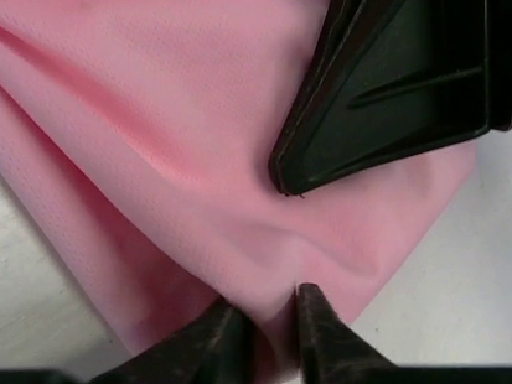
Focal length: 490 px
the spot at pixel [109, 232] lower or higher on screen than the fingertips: higher
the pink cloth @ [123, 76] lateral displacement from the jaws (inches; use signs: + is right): -1.5
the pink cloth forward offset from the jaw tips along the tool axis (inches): 1.3
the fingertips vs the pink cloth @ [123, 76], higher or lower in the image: lower
